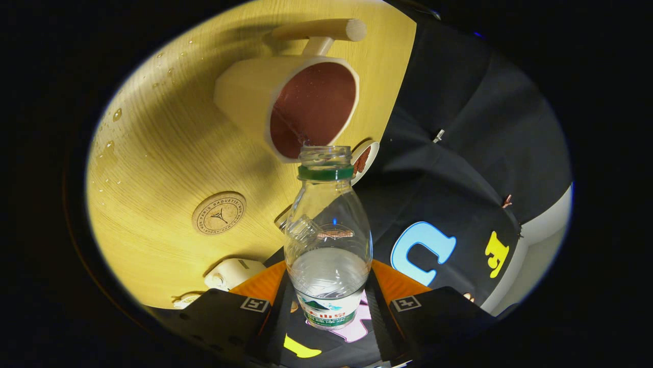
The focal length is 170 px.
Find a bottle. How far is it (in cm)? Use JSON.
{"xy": [327, 248], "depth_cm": 8.9}
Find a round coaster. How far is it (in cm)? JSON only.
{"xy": [218, 212], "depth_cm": 21.5}
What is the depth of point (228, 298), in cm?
6.1
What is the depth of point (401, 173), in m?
0.780
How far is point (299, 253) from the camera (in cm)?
9.2
